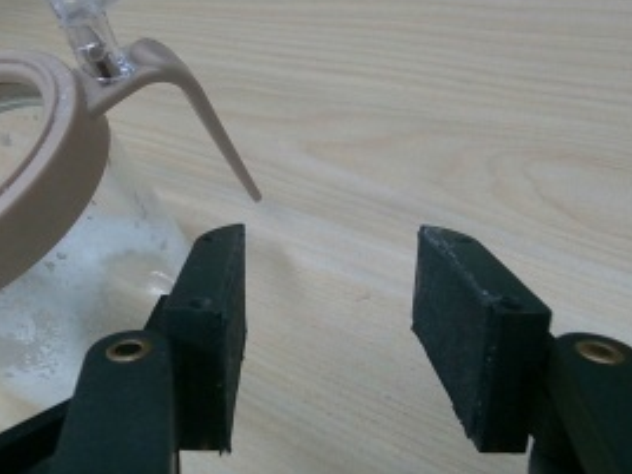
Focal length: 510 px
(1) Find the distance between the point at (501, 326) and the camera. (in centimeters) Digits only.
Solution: 7.3
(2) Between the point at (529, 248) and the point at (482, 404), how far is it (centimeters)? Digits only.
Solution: 11.1
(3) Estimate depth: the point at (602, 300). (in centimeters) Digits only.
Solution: 16.1
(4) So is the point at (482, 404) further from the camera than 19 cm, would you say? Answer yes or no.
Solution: No.
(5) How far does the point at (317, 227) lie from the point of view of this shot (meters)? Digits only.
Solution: 0.198
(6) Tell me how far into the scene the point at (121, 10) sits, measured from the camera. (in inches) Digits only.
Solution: 13.2
